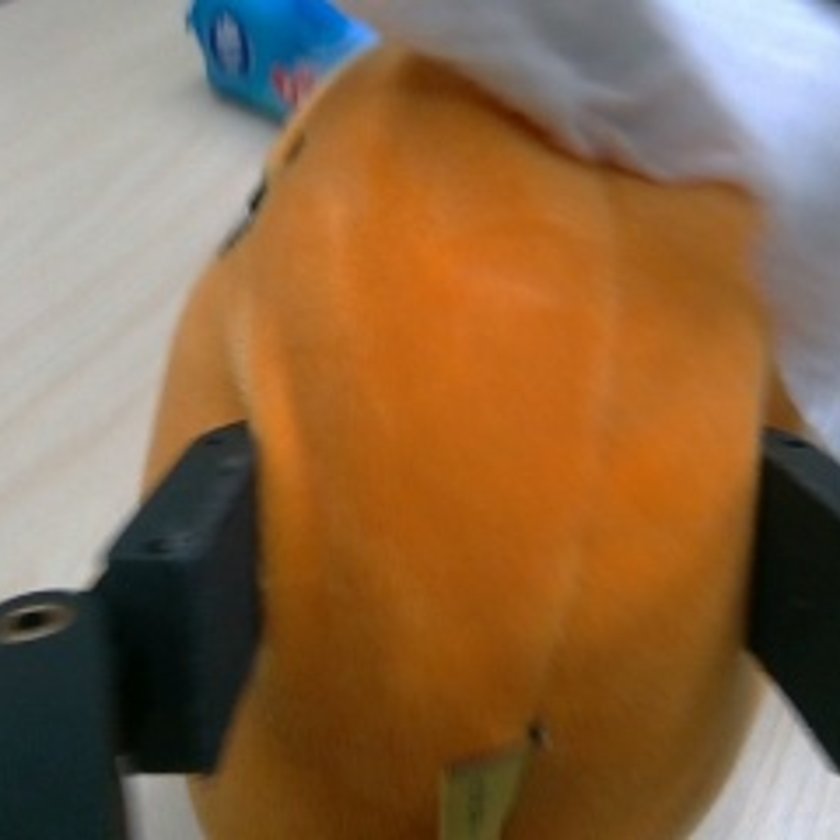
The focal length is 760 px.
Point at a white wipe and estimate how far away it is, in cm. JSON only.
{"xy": [754, 92], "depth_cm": 9.4}
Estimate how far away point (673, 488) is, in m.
0.080
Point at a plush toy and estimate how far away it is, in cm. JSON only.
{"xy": [505, 355], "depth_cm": 8.0}
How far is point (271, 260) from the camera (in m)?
0.087
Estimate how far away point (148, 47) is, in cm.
42.5
